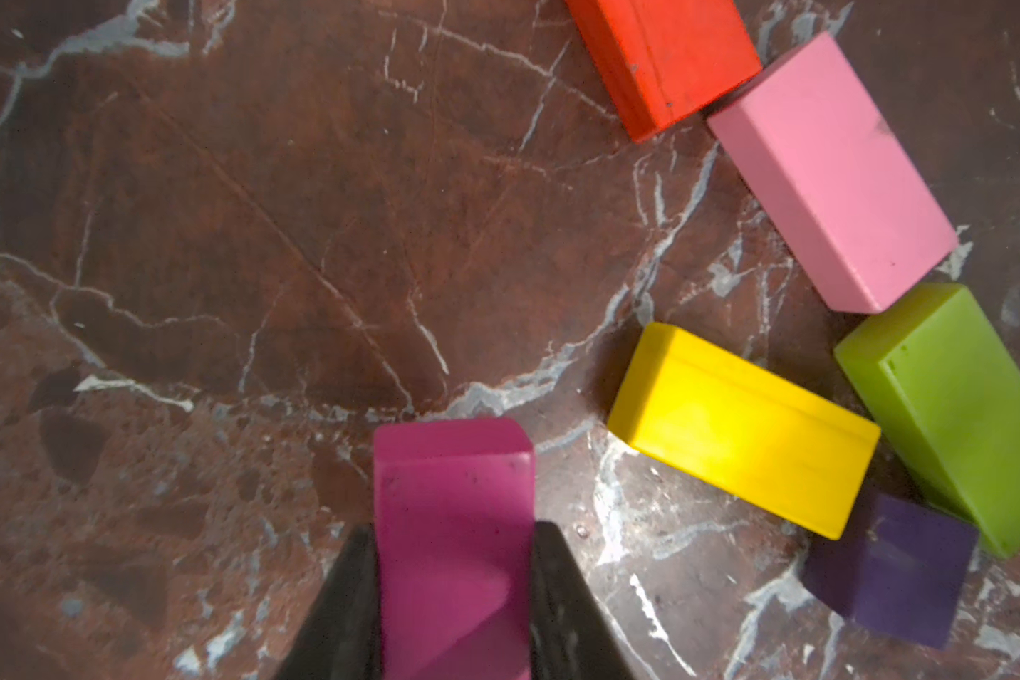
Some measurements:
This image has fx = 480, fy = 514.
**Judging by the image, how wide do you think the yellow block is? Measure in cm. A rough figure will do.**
approximately 3 centimeters

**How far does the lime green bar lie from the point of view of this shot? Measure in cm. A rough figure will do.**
approximately 12 centimeters

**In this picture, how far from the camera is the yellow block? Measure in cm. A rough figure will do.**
approximately 11 centimeters

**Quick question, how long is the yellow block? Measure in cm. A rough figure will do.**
approximately 6 centimeters

